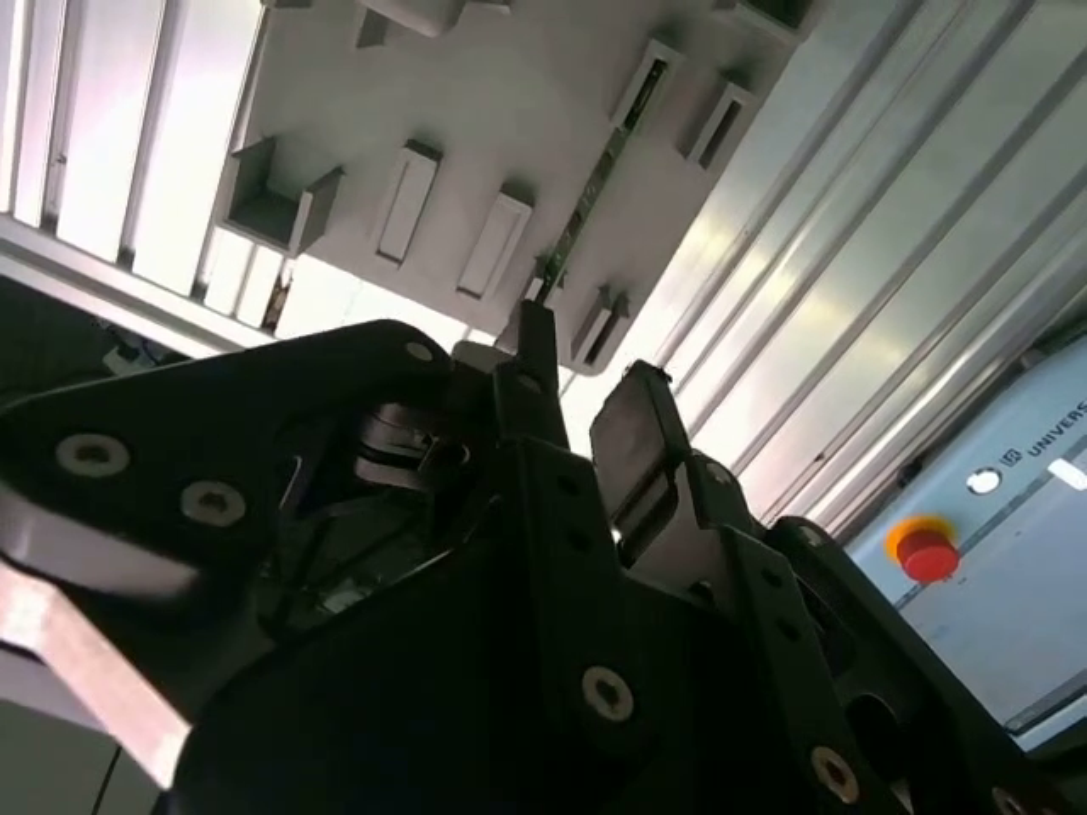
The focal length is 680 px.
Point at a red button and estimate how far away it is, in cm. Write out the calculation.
Location: (926, 552)
Endpoints: (916, 532), (940, 581)
Size in the image = √((940 − 916)² + (581 − 532)²) = 55 px
Physical size ≈ 2.9 cm
Distance = focal length × physical size ÷ size in the image = 680 × 2.9 ÷ 55 = 35.9 cm
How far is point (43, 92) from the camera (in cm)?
31.1
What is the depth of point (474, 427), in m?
0.112
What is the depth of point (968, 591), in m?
0.404
